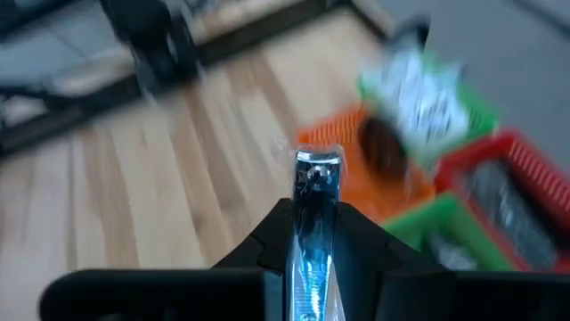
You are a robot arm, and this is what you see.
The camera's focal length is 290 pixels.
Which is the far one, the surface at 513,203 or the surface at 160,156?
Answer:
surface at 160,156
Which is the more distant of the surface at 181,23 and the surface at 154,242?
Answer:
surface at 181,23
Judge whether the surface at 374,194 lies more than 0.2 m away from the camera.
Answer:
Yes.
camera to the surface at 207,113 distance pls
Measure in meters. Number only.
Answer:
0.503
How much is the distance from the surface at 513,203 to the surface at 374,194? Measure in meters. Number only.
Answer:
0.152
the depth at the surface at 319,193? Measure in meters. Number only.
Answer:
0.096
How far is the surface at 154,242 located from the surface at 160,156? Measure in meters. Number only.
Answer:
0.144
